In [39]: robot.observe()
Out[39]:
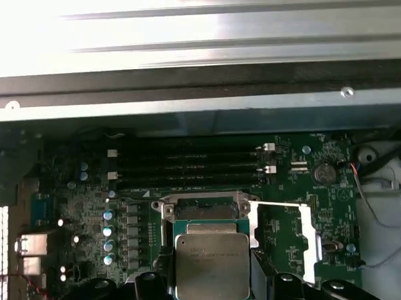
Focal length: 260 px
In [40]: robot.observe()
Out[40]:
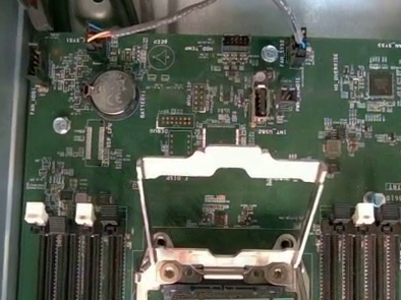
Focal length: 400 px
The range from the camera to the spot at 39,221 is 6.4 inches.
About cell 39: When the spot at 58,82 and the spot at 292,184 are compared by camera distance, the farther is the spot at 292,184.
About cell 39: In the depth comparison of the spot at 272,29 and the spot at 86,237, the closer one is the spot at 86,237.
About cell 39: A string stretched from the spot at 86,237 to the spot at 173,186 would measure 3.8 inches.
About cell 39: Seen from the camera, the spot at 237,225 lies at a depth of 6.1 inches.
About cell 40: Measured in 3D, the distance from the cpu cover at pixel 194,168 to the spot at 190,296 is 2.1 inches.
